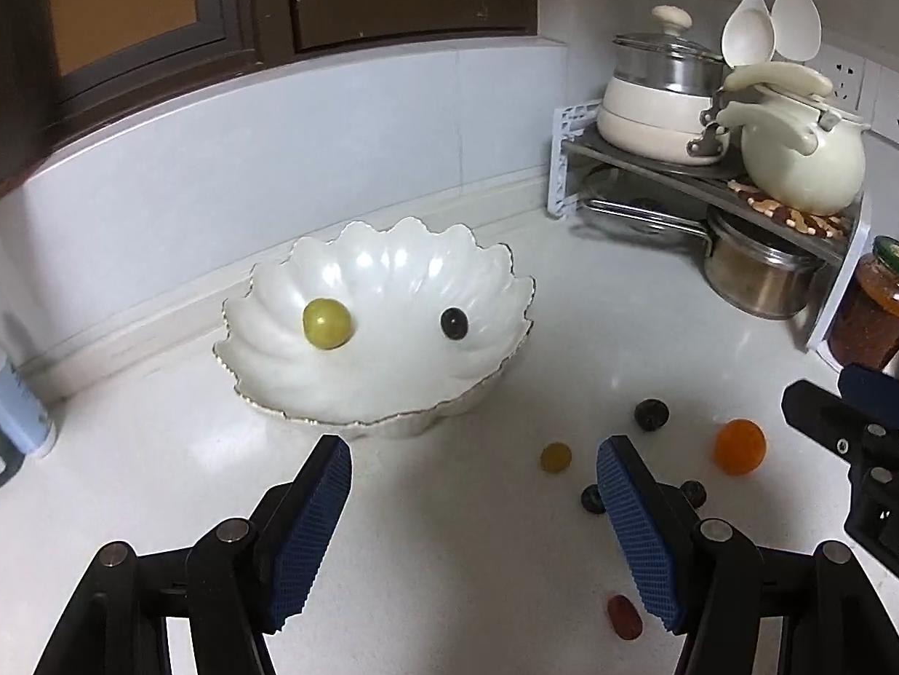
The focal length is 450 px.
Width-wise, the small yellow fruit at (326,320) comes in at 45 millimetres.
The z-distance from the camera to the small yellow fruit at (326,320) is 393 millimetres.
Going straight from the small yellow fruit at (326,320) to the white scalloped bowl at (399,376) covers 84 millimetres.
